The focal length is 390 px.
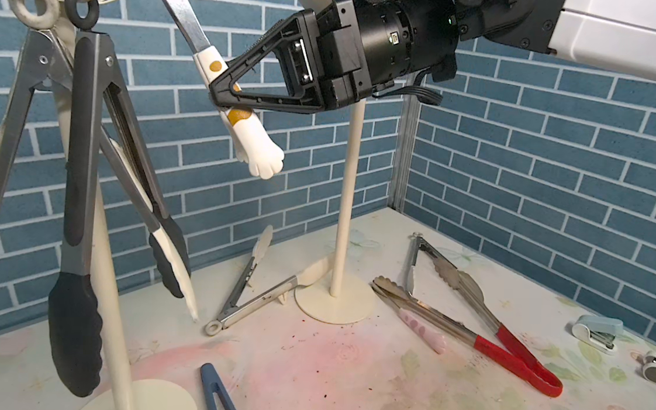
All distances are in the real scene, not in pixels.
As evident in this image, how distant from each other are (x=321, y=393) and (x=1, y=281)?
478mm

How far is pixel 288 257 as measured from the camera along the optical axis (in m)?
0.76

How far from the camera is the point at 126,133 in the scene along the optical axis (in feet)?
0.95

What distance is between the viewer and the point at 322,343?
578 mm

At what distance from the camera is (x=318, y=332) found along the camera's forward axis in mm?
596

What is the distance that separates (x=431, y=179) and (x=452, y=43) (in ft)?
2.38

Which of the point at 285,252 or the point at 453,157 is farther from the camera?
the point at 453,157

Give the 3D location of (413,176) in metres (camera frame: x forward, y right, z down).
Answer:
(1.056, 0.232, -0.068)

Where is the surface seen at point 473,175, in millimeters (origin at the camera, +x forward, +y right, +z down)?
(921, 348, -63)

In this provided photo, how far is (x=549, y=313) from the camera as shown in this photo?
686 mm

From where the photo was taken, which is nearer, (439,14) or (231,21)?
(439,14)

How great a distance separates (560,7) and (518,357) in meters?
0.48

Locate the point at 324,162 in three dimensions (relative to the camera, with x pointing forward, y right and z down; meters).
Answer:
(0.893, -0.006, -0.087)

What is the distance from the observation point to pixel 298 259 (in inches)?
29.96

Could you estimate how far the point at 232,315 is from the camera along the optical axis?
0.59 m

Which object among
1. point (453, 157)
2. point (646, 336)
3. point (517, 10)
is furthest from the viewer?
point (453, 157)

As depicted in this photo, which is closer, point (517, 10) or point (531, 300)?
point (517, 10)

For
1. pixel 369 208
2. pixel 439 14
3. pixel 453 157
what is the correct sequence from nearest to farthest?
pixel 439 14
pixel 453 157
pixel 369 208

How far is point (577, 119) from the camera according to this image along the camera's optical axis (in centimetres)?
73.2

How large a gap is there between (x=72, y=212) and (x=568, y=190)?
82.7 centimetres

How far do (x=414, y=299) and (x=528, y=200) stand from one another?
0.37 m

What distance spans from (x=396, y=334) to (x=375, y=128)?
506 mm

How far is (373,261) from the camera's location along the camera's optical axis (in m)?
0.77
